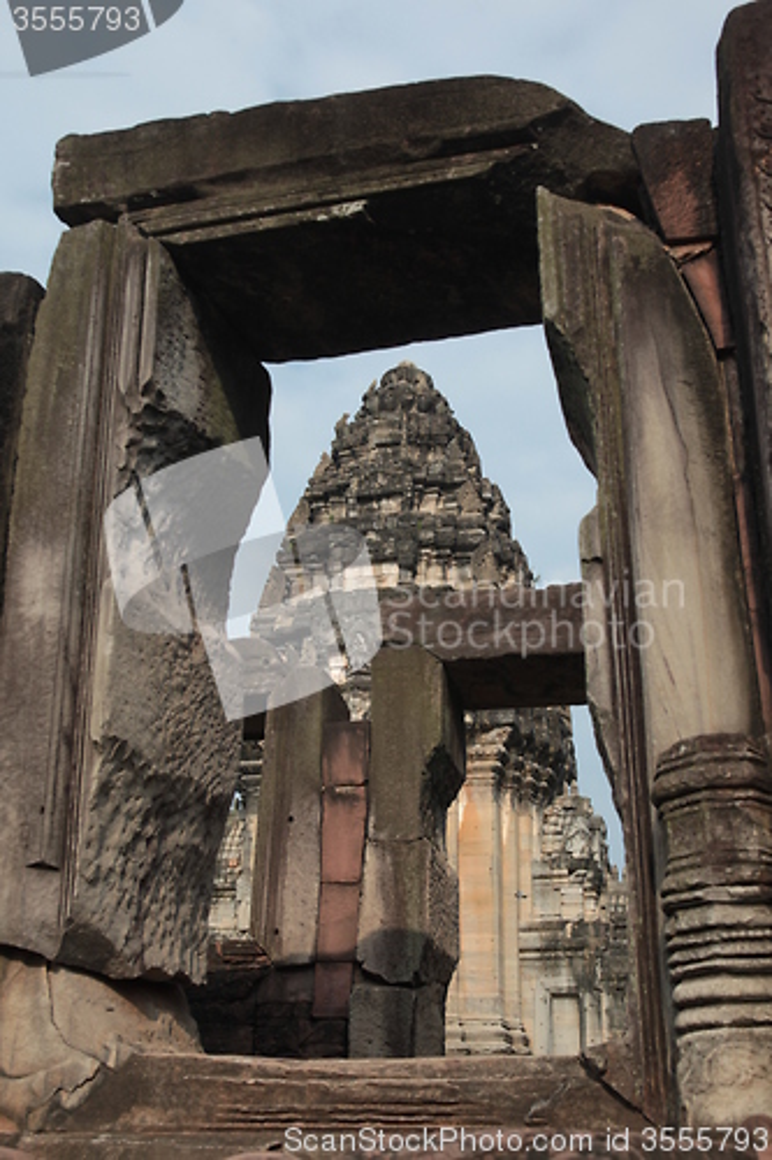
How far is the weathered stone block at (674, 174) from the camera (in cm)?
391.8
